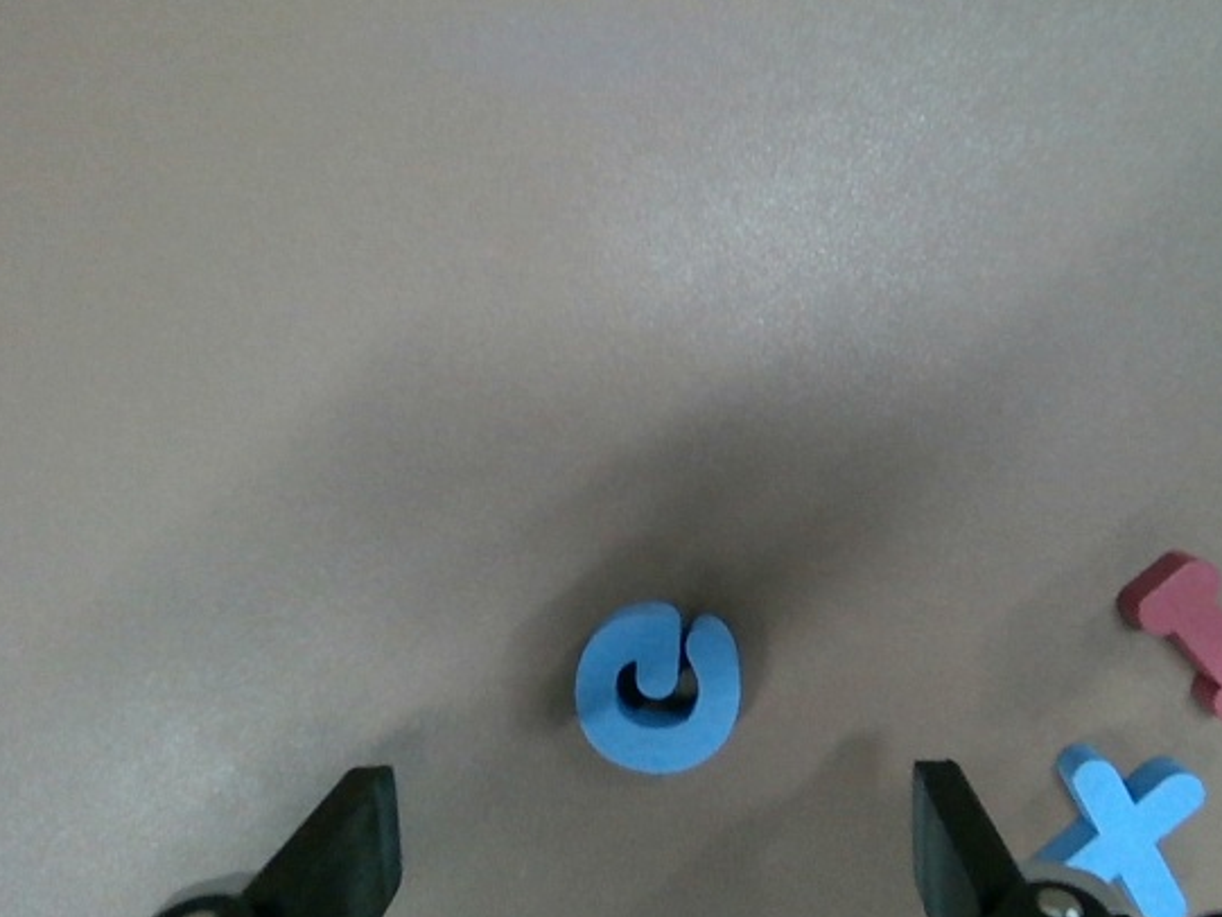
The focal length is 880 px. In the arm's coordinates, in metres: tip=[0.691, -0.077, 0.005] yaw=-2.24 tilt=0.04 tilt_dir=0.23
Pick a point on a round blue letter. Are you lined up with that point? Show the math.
Round blue letter: pixel (658, 687)
Spot straight below the gripper: (657, 769)
Gap right in the image ≈ 0.001 m
Gap up in the image ≈ 0.016 m
Image right, in the arm's axes = (cos(yaw), sin(yaw)) = (cos(-2.24), sin(-2.24)) = (-0.620, -0.784)
Image up, in the arm's axes = (-sin(yaw), cos(yaw)) = (0.784, -0.620)
Move = gap right × image right + gap up × image up = 0.001 × (-0.620, -0.784) + 0.016 × (0.784, -0.620) = (0.012, -0.011) m
New position = tip + move = (0.691, -0.077) + (0.012, -0.011) = (0.703, -0.088) m
Length of the move = √(0.012² + (-0.011)²) = 0.016 m
Lined up (within 0.02 m)? 0.016 < 0.02, so yes
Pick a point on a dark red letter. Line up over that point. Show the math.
Dark red letter: pixel (1207, 635)
Spot straight below the gripper: (657, 769)
Gap right in the image ≈ 0.103 m
Gap up in the image ≈ 0.026 m
Image right, in the arm's axes = (cos(yaw), sin(yaw)) = (cos(-2.24), sin(-2.24)) = (-0.620, -0.784)
Image up, in the arm's axes = (-sin(yaw), cos(yaw)) = (0.784, -0.620)
Move = gap right × image right + gap up × image up = 0.103 × (-0.620, -0.784) + 0.026 × (0.784, -0.620) = (-0.043, -0.097) m
New position = tip + move = (0.691, -0.077) + (-0.043, -0.097) = (0.648, -0.174) m
Length of the move = √((-0.043)² + (-0.097)²) = 0.106 m
Lined up already (within 0.02 m)? 0.106 ≥ 0.02, so no
